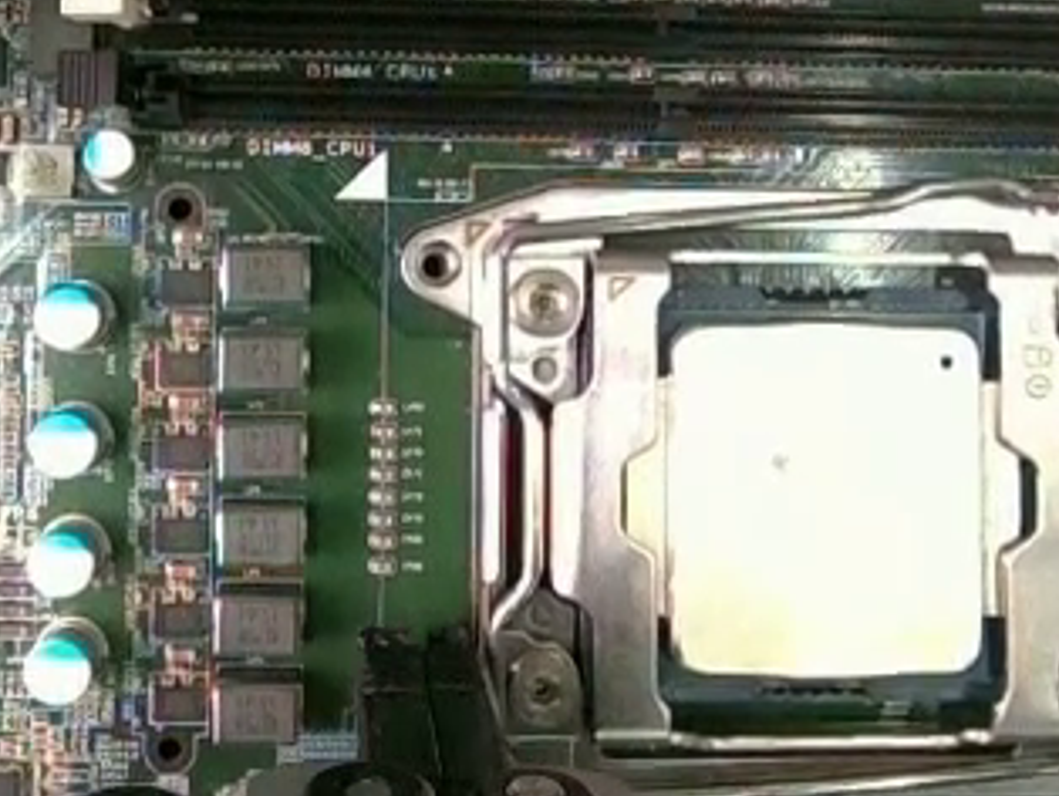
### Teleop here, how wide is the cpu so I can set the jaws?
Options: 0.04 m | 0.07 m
0.04 m

